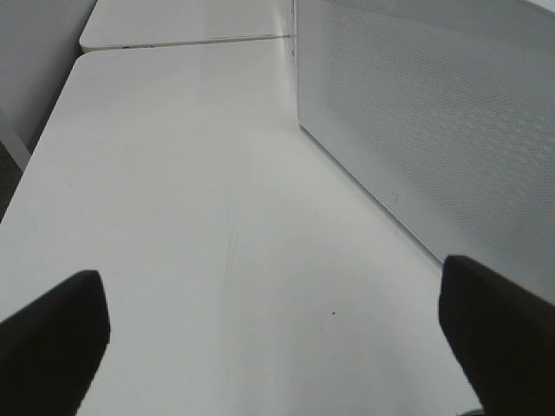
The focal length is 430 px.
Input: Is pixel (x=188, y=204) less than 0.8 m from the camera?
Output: yes
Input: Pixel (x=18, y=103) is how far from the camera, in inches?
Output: 23.0 in
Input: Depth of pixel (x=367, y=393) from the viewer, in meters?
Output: 0.345 m
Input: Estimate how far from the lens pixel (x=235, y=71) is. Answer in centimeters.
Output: 65.5 cm
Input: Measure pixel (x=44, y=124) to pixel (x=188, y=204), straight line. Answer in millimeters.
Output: 298 mm
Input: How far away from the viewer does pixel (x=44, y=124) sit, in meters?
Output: 0.627 m
